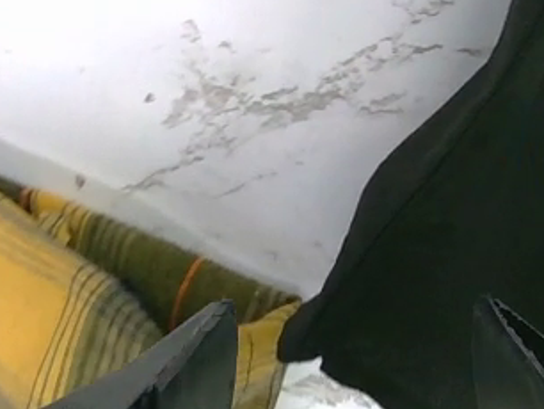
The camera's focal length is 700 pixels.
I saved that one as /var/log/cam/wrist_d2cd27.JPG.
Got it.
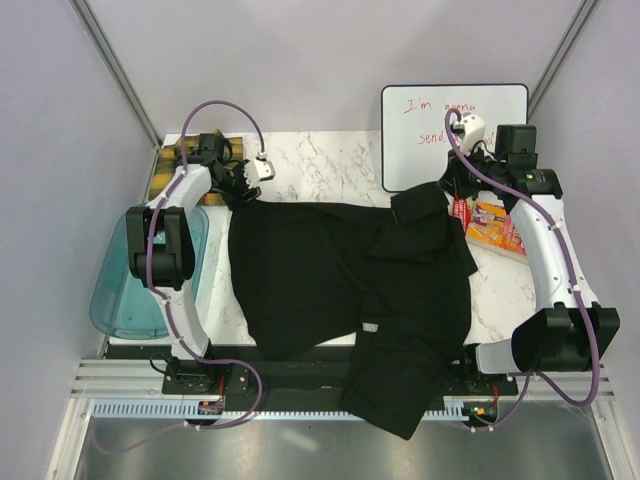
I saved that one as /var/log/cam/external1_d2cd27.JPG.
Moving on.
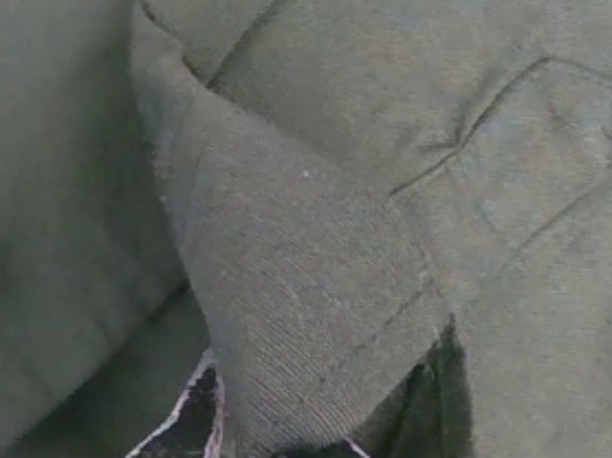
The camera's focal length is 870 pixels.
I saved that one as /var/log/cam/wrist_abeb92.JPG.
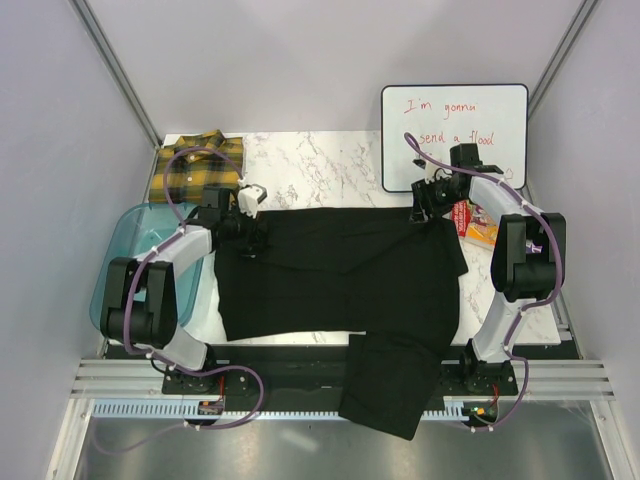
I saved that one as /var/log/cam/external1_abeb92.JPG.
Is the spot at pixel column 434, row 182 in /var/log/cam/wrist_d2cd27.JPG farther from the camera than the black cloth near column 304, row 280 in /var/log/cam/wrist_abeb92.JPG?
Yes.
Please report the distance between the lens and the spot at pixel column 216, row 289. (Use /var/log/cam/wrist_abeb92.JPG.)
4.4 in.
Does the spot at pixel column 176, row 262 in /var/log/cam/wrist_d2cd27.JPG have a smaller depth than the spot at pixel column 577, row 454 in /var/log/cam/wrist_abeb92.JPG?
No.
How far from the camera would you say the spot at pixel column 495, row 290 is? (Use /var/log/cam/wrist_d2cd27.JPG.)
7.7 in.
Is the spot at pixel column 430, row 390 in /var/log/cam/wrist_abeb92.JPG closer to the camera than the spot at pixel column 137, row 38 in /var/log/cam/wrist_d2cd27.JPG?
Yes.
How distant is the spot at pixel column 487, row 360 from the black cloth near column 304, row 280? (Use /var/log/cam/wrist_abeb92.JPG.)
3.5 in.
